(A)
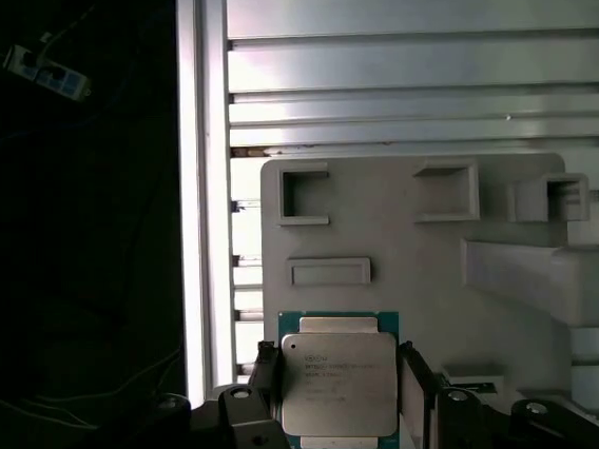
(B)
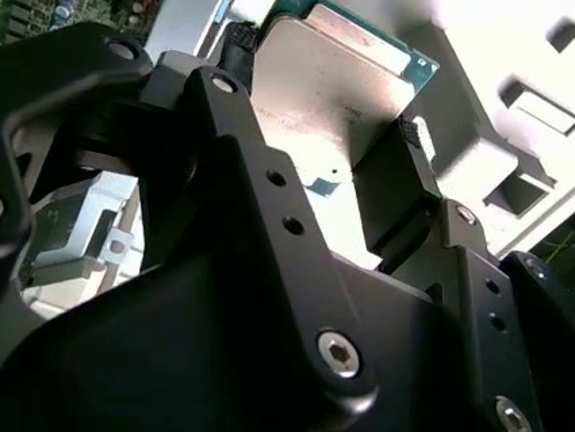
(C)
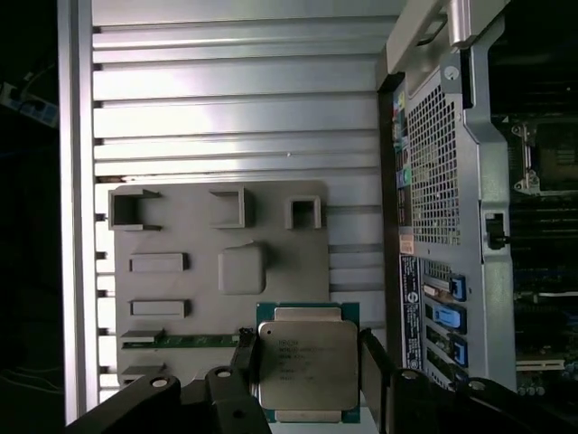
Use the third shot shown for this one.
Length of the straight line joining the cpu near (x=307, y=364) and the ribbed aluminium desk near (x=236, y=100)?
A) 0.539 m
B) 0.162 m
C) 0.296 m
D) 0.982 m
C)

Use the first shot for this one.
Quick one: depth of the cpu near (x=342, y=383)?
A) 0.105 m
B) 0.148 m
B)

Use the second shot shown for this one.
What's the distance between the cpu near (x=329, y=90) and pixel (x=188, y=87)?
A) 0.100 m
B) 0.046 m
B)

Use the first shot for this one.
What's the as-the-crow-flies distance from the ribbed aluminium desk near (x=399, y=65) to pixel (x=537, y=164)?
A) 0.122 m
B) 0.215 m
A)

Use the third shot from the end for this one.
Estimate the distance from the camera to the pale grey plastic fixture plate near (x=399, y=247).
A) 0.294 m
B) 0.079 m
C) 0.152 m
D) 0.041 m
A)

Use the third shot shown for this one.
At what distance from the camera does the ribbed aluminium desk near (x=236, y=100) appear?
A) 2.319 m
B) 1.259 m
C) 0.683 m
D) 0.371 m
D)

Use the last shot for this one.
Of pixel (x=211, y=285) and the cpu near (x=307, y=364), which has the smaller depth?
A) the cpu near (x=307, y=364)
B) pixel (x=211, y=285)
A)

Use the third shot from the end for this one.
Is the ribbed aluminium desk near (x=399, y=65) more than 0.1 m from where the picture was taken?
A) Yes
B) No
A)

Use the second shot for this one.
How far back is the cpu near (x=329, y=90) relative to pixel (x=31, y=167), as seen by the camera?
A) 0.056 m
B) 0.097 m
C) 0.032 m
A)

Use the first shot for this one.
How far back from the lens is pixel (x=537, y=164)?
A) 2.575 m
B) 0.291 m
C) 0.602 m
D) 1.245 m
B)

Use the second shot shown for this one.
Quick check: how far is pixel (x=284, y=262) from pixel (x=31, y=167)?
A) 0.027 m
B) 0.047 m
B)

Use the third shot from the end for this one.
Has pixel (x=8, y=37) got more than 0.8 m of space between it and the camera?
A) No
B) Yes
B)

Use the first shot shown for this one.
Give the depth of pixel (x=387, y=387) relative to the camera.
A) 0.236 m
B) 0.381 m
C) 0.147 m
C)

